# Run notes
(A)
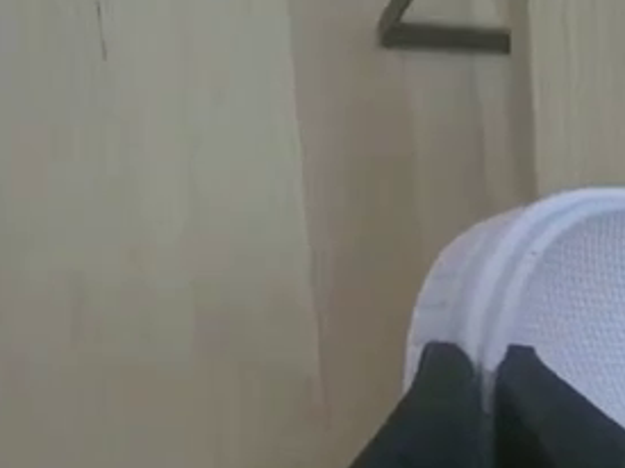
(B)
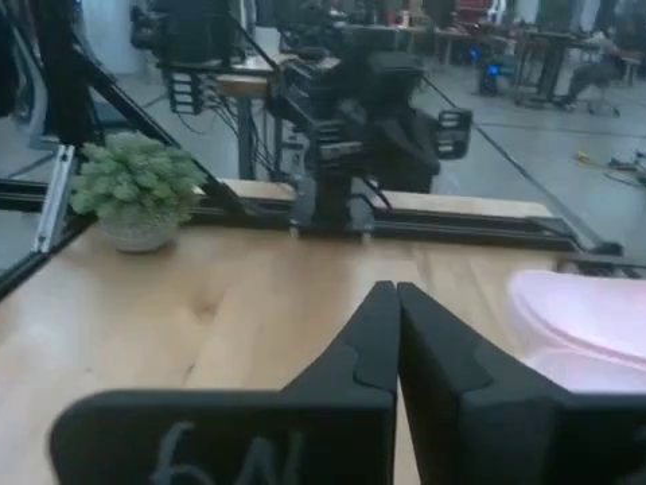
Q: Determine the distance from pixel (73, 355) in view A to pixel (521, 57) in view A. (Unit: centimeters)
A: 20.2
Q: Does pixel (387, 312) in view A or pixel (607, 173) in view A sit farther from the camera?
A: pixel (387, 312) in view A
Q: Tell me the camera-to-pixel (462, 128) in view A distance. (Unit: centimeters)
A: 32.3
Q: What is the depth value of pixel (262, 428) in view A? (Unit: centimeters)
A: 29.7
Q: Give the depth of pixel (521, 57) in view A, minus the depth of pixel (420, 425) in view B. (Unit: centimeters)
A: 9.9
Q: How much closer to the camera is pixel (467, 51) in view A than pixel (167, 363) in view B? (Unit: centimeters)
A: 9.3
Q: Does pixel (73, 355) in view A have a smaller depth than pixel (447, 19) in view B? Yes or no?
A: yes
